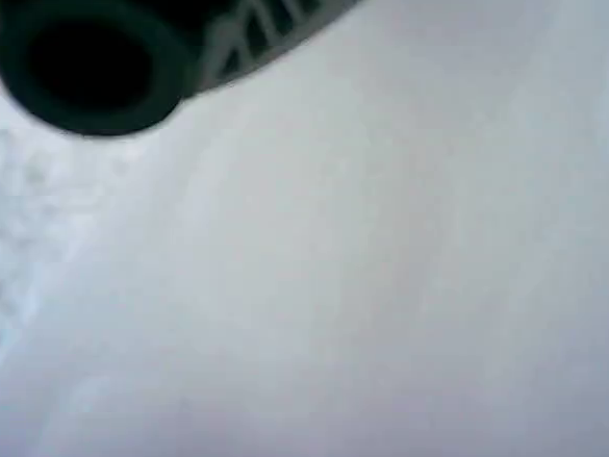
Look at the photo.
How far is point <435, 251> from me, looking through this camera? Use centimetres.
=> 21.7
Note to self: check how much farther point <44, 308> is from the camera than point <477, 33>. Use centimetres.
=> 4.1
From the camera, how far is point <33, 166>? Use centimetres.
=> 20.8
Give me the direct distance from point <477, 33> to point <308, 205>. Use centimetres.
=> 9.9
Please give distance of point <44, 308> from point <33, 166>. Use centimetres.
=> 6.9
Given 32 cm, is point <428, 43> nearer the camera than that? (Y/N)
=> Y
